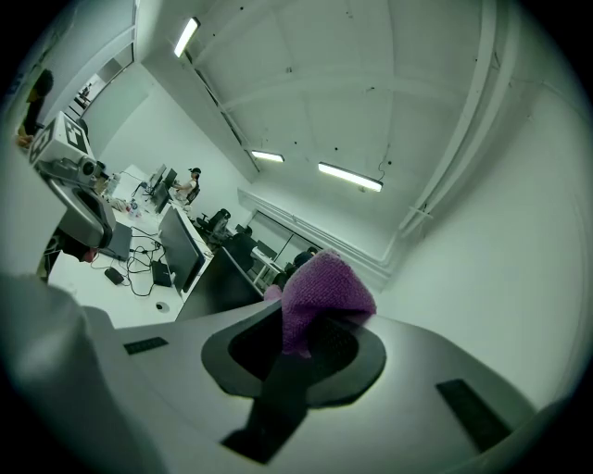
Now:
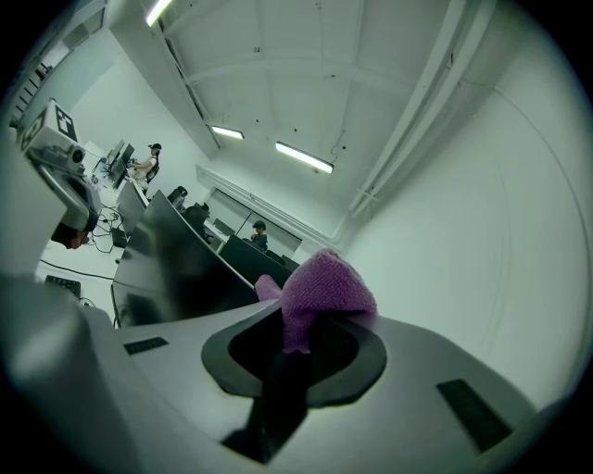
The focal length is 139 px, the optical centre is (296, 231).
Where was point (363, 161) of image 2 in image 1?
[412, 176]
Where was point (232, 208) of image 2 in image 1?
[273, 230]
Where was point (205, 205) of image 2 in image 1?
[248, 228]
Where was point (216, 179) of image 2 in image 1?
[257, 201]
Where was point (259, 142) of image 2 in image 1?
[300, 163]
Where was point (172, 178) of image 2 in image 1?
[215, 201]
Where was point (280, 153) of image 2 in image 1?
[323, 173]
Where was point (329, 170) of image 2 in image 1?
[377, 188]
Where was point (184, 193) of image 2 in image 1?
[227, 215]
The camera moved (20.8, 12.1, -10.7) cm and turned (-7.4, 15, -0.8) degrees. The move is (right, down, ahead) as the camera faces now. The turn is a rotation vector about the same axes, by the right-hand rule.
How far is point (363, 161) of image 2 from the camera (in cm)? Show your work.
Match in image 1: (412, 176)
Lens distortion: too large to triangulate
Depth: about 235.6 cm
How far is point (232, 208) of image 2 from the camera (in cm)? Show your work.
Match in image 1: (273, 230)
Lens distortion: small
Corrected for the turn = (273, 230) rotated by (7.4, -15, 0.8) degrees = (233, 210)
Shift in y = 210 - 208 = 2 px, too small to triangulate
Depth: about 430.6 cm
